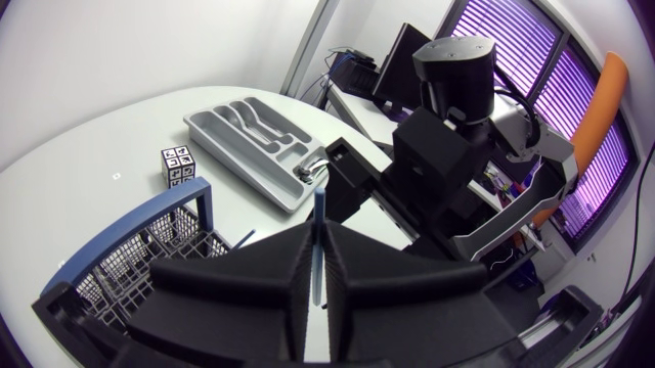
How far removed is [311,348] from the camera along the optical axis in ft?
0.947

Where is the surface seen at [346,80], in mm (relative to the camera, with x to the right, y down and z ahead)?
(171, -516, 1309)

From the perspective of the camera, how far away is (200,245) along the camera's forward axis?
239 mm

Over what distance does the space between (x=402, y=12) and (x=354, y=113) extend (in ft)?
4.489

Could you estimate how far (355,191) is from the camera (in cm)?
16.9

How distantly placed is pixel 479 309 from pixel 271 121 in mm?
737

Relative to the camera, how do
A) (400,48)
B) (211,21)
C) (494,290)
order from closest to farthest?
1. (211,21)
2. (400,48)
3. (494,290)

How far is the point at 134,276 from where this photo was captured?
0.571ft

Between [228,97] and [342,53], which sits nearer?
[228,97]

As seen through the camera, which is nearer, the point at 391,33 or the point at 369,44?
the point at 391,33

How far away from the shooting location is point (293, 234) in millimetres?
80

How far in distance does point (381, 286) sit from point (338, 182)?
0.453ft

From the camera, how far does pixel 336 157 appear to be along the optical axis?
0.194 metres

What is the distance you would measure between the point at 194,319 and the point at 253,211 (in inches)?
17.58

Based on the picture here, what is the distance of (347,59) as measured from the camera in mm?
1282

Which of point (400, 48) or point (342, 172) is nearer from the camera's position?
point (342, 172)

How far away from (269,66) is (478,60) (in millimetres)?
1167

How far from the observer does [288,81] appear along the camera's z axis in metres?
0.961

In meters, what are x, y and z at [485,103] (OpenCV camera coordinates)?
(0.124, -0.047, 0.134)

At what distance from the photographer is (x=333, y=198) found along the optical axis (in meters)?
0.178

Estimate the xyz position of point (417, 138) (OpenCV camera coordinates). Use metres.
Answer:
(0.054, -0.015, 0.117)

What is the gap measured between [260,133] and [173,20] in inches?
18.43

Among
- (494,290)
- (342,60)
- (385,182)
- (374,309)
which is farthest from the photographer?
(494,290)
